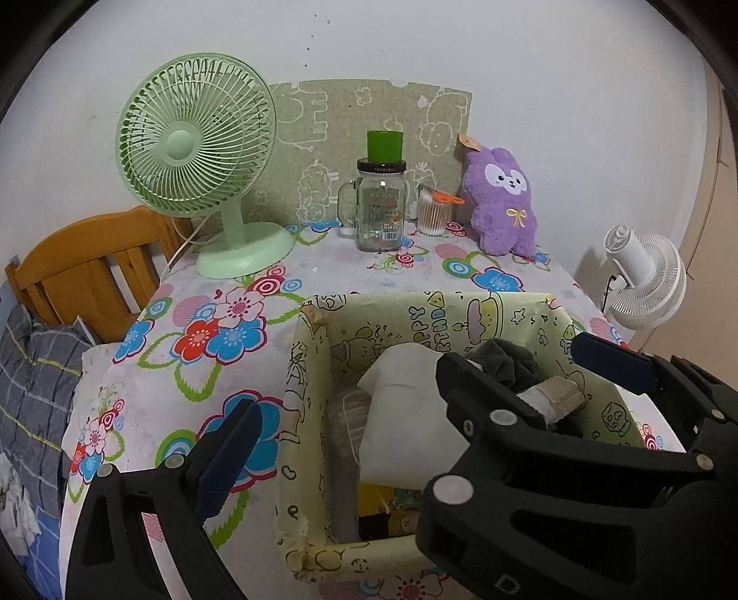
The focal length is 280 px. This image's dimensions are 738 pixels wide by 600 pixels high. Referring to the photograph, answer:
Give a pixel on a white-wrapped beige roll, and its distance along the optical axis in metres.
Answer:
(549, 402), 0.147 metres

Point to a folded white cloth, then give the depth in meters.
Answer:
(406,425), 0.137 meters

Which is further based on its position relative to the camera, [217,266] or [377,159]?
[217,266]

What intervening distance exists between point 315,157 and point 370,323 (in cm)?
40.8

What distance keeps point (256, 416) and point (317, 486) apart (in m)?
0.05

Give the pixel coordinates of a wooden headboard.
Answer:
(92, 268)

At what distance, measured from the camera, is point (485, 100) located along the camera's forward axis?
388 mm

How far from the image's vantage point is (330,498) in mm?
156

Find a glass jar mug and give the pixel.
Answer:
[381, 208]

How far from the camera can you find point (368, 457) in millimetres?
131

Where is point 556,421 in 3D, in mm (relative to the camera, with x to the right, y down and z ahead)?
(113, 61, 140)

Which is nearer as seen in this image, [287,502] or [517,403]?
[517,403]

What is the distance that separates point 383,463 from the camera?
12.7 centimetres

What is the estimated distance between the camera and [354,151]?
450mm

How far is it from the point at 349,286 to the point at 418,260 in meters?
0.12

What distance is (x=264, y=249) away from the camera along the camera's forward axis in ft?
1.34

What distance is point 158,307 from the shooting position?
0.33m

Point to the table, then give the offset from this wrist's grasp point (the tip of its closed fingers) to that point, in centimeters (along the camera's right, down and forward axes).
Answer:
(221, 333), offset (-17.4, -2.3, 16.5)

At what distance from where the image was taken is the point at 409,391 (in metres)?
0.15

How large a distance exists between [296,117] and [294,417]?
1.626ft

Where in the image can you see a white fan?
[646,277]

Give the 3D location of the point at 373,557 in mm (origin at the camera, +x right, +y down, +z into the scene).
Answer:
(1, 82, 74)

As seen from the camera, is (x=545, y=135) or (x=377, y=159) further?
(x=545, y=135)
